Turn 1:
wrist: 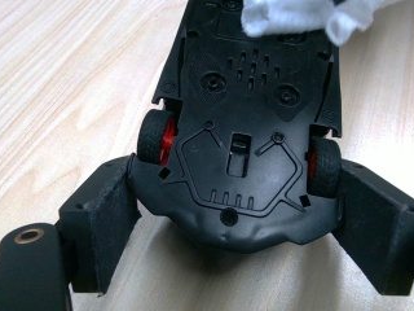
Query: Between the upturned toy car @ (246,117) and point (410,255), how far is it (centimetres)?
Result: 5.3cm
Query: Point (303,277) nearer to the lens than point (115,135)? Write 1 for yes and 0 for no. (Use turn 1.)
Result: 1
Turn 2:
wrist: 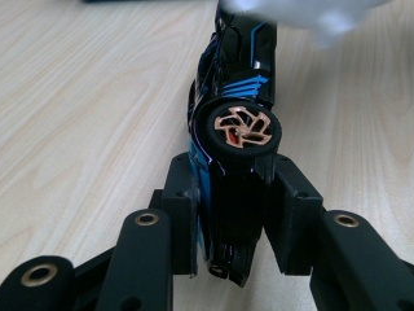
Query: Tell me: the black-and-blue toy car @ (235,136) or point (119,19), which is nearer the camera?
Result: The black-and-blue toy car @ (235,136)
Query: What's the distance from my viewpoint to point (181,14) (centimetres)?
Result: 25.5cm
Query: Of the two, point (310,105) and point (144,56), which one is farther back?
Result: Point (144,56)
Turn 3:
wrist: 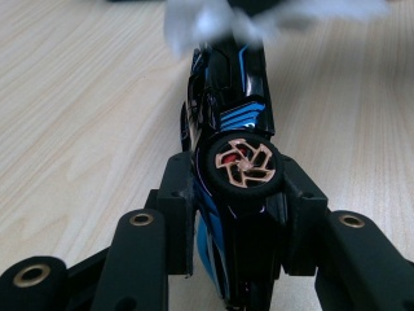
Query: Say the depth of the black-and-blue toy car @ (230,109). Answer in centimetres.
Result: 9.0cm
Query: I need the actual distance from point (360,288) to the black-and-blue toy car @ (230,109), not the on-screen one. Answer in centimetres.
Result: 5.8cm
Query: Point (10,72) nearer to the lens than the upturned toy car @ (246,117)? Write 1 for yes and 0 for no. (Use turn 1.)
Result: 0
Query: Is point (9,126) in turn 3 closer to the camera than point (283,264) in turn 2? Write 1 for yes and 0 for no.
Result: 0
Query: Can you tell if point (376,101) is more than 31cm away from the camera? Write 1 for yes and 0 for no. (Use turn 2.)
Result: 0
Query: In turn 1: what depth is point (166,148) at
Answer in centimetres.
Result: 8.7cm
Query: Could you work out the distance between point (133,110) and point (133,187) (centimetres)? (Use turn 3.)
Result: 6.0cm
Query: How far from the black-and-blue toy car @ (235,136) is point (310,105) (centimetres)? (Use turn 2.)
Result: 12.5cm
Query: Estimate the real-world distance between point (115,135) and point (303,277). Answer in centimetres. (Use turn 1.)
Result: 10.4cm
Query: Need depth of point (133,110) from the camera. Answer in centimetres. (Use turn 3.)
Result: 18.9cm
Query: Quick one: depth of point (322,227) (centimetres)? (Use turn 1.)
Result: 7.6cm
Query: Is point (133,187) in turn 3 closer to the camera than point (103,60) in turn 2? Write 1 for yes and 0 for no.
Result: 1
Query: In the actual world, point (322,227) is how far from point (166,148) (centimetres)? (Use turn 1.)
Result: 5.0cm
